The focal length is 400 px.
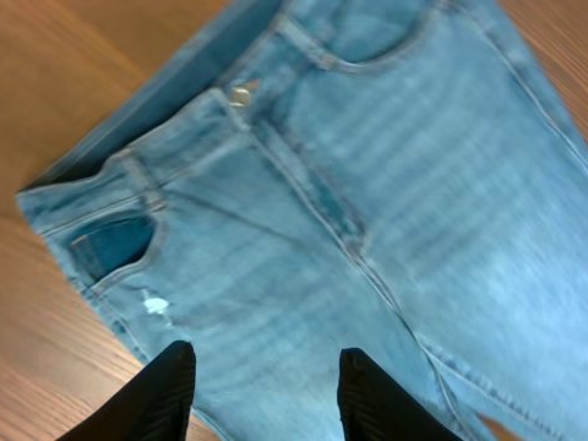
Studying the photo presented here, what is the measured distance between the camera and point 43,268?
1.079 feet

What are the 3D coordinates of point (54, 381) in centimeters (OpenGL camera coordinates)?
(-22.1, -14.9, -35.2)

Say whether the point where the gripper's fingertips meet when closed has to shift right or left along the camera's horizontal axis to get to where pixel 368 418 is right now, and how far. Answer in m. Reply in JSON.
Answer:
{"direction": "right", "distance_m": 0.020}

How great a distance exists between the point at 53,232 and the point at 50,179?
0.045 meters

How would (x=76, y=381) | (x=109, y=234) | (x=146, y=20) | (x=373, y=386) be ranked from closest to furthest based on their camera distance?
(x=373, y=386)
(x=146, y=20)
(x=109, y=234)
(x=76, y=381)

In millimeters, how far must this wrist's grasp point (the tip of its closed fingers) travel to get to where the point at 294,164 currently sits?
255

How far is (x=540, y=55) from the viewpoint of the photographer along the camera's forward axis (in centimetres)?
34.5

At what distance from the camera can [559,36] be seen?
343mm

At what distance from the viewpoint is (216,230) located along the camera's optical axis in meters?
0.340

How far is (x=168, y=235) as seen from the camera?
1.103 feet

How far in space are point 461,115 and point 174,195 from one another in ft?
0.827

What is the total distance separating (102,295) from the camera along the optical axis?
0.340 m

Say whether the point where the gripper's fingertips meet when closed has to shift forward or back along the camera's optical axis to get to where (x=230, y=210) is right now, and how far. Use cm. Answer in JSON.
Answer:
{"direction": "forward", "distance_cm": 24.3}

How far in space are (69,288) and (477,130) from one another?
0.380 metres

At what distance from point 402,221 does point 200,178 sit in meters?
0.180

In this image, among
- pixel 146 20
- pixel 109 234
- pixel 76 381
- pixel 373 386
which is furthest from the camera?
pixel 76 381

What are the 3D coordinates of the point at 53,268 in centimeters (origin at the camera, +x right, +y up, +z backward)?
(-20.8, -4.2, -33.0)

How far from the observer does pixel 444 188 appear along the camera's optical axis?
1.175 ft

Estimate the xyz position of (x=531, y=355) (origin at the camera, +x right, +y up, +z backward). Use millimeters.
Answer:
(235, -135, -407)

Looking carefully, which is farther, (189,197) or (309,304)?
(309,304)

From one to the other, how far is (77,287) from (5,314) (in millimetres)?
70

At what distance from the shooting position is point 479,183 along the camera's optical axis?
0.361 metres

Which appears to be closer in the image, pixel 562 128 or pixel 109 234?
pixel 109 234

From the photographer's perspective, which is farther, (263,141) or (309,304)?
(309,304)

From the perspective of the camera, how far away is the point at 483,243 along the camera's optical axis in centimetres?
37.4

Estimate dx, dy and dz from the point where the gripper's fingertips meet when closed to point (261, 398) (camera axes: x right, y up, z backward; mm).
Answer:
(-25, -138, -286)

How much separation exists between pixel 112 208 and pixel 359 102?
22.5 centimetres
